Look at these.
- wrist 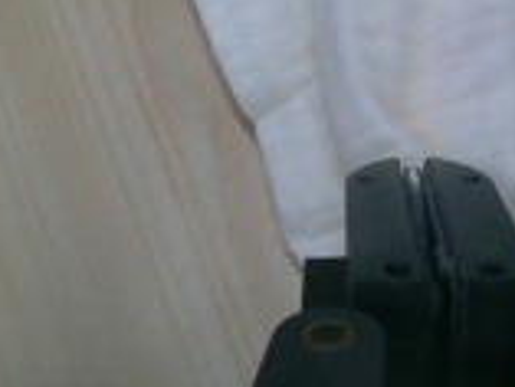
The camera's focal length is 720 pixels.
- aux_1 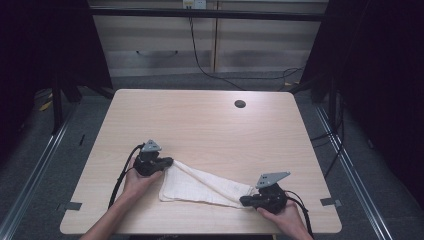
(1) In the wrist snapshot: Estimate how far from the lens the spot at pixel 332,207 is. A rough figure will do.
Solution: Close to 104 mm.
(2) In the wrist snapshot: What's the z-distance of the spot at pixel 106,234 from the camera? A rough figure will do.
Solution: 138 mm.
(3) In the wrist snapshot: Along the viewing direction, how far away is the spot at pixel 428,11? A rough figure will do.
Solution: Somewhere near 124 mm.
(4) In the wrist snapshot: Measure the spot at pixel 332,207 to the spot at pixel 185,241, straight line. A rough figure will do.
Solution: ~37 mm
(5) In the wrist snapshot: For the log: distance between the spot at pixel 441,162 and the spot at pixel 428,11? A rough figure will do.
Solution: The distance is about 40 mm.
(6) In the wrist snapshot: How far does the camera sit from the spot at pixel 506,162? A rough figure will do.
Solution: Around 99 mm.
